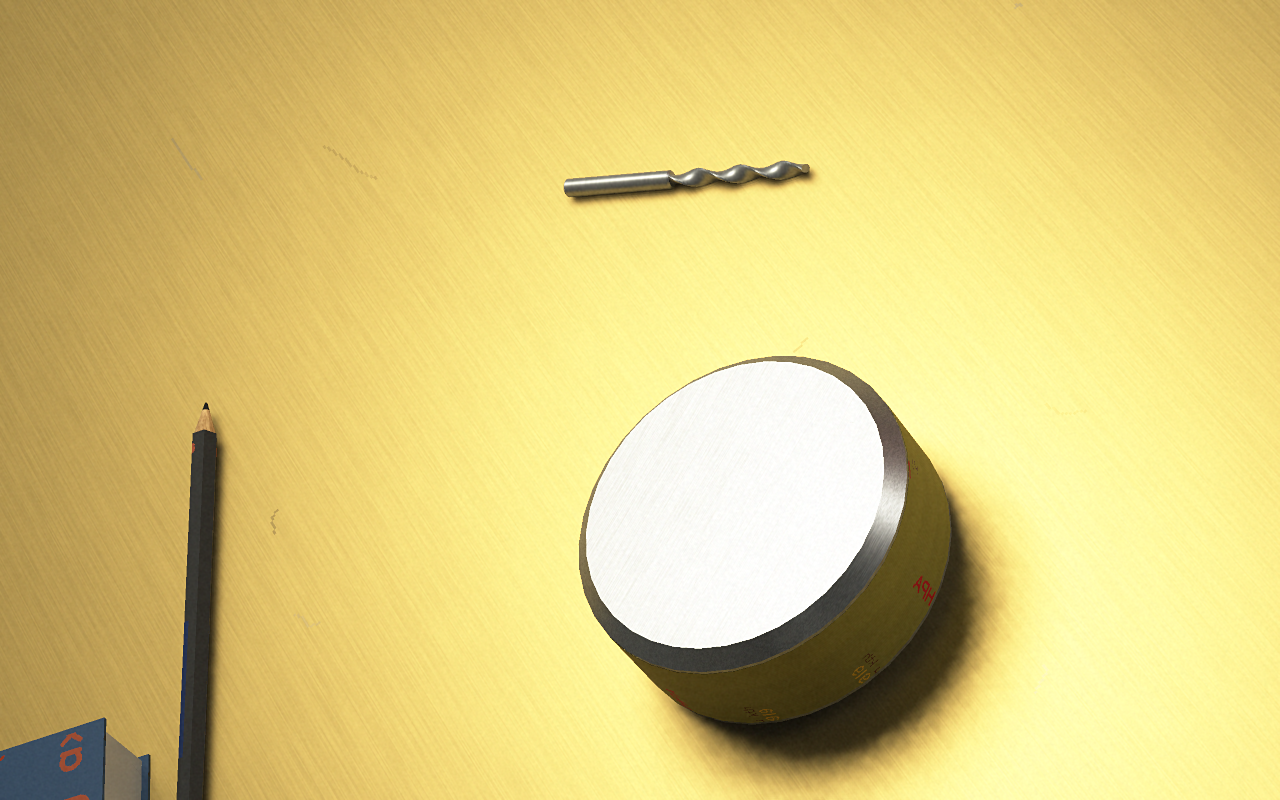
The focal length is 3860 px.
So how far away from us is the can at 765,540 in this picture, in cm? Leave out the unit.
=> 89.3
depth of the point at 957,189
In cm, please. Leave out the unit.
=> 96.9
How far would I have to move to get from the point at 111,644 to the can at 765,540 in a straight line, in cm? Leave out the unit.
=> 21.2
